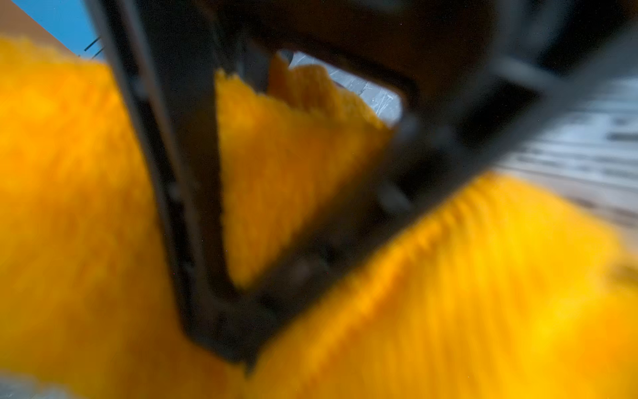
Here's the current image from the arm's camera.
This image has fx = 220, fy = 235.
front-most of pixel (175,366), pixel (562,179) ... Pixel (175,366).
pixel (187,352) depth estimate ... 7 centimeters.
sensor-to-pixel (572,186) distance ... 22 centimeters.
